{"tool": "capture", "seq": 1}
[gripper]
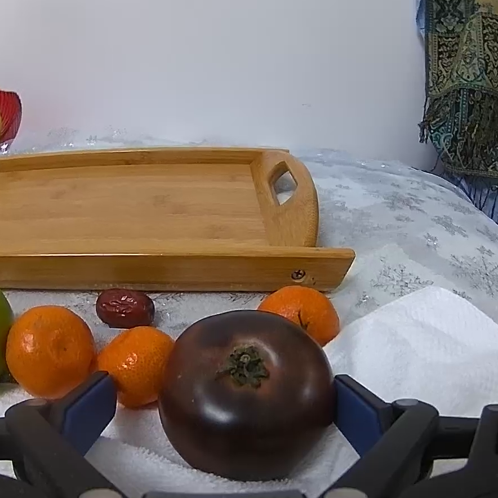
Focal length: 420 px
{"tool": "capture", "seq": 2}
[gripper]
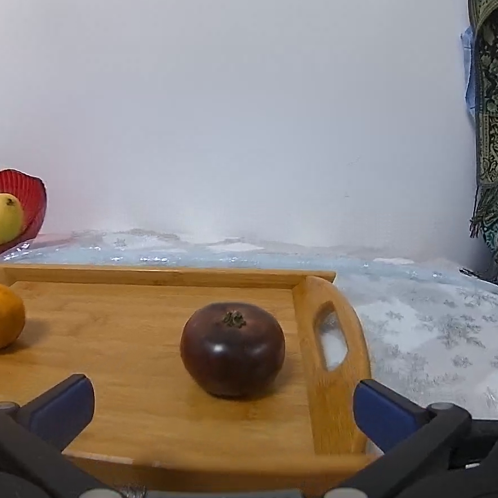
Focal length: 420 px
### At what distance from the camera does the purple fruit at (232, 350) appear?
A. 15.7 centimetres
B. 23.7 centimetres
B

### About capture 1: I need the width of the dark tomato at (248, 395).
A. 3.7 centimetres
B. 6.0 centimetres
B

